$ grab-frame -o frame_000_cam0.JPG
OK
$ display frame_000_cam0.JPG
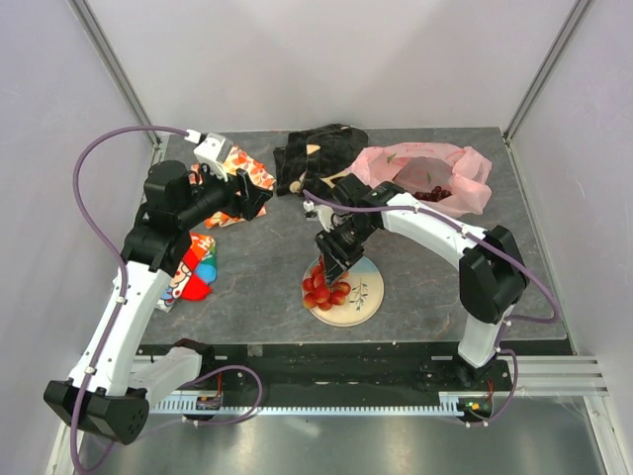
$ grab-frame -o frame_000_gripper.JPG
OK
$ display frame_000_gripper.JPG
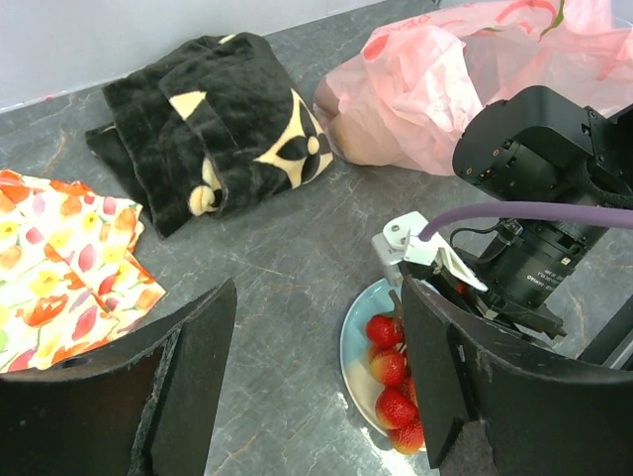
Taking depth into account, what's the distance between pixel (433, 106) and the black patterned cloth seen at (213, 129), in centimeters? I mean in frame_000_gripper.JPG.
They're about 27.1 centimeters apart.

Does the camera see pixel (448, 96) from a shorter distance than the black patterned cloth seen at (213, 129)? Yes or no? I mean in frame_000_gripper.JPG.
Yes

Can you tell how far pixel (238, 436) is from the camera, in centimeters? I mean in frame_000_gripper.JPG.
40.5 centimeters from the camera.

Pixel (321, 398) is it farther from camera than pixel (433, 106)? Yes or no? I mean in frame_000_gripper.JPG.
Yes

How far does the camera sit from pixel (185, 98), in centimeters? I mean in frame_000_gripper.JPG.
I'd say 49.1 centimeters.

